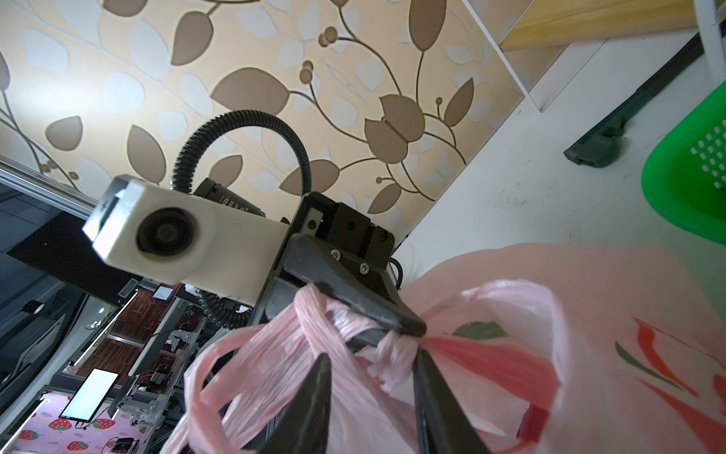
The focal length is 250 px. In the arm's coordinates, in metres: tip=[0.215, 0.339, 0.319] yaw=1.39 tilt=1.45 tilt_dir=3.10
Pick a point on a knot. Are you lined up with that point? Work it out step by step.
Knot: pixel (392, 348)
Spot straight below the gripper: (389, 374)
Offset right in the picture ≈ 0.006 m
Offset up in the picture ≈ 0.006 m
Picture right, in the arm's axes = (cos(yaw), sin(yaw)) = (cos(1.39), sin(1.39)) = (0.180, 0.984)
Picture up, in the arm's axes = (-sin(yaw), cos(yaw)) = (-0.984, 0.180)
Move = offset right × picture right + offset up × picture up = 0.006 × (0.180, 0.984) + 0.006 × (-0.984, 0.180) = (-0.005, 0.007) m
Target = tip + move = (0.215, 0.339) + (-0.005, 0.007) = (0.210, 0.346) m
Length of the move = √((-0.005)² + 0.007²) = 0.009 m
Lined up (within 0.02 m)? 0.009 < 0.02, so yes
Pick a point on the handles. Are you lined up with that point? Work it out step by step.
Handles: pixel (314, 314)
Spot straight below the gripper: (389, 374)
Offset right in the picture ≈ -0.018 m
Offset up in the picture ≈ 0.022 m
Picture right, in the arm's axes = (cos(yaw), sin(yaw)) = (cos(1.39), sin(1.39)) = (0.180, 0.984)
Picture up, in the arm's axes = (-sin(yaw), cos(yaw)) = (-0.984, 0.180)
Move = offset right × picture right + offset up × picture up = -0.018 × (0.180, 0.984) + 0.022 × (-0.984, 0.180) = (-0.025, -0.014) m
Target = tip + move = (0.215, 0.339) + (-0.025, -0.014) = (0.190, 0.325) m
Length of the move = √((-0.025)² + (-0.014)²) = 0.029 m
Lined up (within 0.02 m)? 0.029 ≥ 0.02, so no
